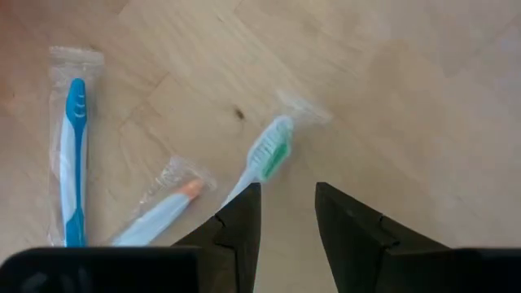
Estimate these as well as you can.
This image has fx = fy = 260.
Would a straight-line move of 180 mm from the gripper's fingertips be enough to reach the orange-tipped toothbrush seen at (163, 212)? True or false? true
Could you check if the blue toothbrush seen at (73, 163) is to the left or right of the green-headed toothbrush seen at (264, 159) in this image? left
To reach the blue toothbrush seen at (73, 163), which vertical direction in the picture must the orange-tipped toothbrush seen at (163, 212) travel? up
Tell me if the green-headed toothbrush seen at (264, 159) is up or down from the orange-tipped toothbrush seen at (163, 212) in this photo. up
